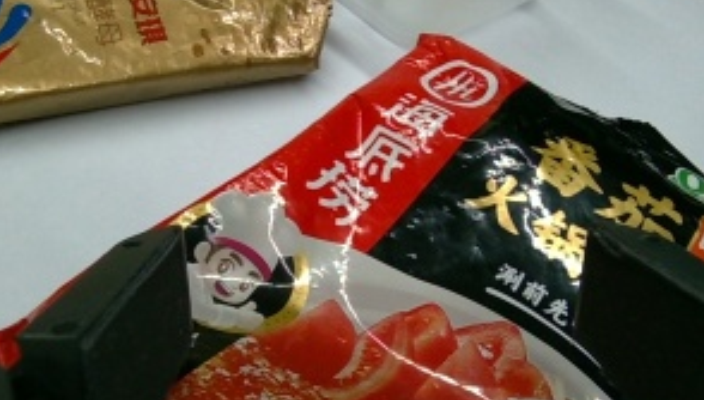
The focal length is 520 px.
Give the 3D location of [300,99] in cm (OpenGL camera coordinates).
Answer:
(-2.2, 4.2, -21.9)

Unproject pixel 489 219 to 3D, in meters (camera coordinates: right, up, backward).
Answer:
(0.040, -0.006, -0.151)

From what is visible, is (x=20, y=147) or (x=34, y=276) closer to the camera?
(x=34, y=276)

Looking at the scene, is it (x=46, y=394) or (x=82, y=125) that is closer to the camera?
(x=46, y=394)

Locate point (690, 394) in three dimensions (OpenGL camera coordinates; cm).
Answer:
(4.4, -2.5, -6.7)

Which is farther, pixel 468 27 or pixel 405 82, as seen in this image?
pixel 468 27

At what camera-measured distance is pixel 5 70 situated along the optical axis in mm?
168

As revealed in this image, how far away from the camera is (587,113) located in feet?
0.625

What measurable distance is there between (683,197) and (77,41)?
208 millimetres

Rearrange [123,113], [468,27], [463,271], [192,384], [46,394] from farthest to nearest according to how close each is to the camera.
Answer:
1. [468,27]
2. [123,113]
3. [463,271]
4. [192,384]
5. [46,394]

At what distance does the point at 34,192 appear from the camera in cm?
16.3

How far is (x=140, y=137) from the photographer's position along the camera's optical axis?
0.614ft

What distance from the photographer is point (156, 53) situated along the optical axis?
0.620 ft

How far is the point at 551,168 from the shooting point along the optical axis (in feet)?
0.532

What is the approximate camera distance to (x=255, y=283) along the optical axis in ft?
0.428

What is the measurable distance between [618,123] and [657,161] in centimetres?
2.4

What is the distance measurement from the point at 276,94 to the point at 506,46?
13.4 cm

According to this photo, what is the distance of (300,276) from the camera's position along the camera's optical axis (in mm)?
135

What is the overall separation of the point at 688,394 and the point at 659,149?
0.149 meters

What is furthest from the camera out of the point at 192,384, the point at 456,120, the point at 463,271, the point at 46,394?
the point at 456,120

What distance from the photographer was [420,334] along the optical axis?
132 millimetres

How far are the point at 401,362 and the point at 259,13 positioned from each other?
14.8 cm
